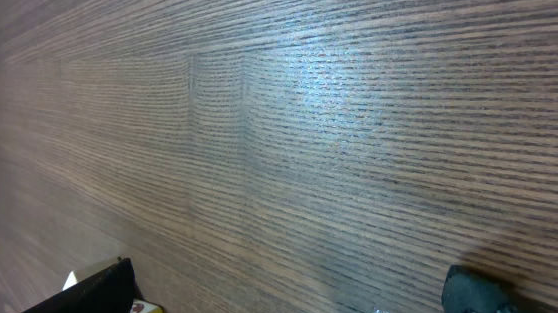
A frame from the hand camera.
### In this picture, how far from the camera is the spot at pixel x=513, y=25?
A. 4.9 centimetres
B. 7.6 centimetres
B

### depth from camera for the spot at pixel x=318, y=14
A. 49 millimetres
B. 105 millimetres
B

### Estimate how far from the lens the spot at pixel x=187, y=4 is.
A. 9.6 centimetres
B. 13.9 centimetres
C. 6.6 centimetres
B

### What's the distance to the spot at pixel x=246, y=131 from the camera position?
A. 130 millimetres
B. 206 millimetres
A

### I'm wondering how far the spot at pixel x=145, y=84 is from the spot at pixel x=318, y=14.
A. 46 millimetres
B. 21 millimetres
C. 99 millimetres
C

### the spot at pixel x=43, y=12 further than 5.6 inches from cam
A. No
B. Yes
B

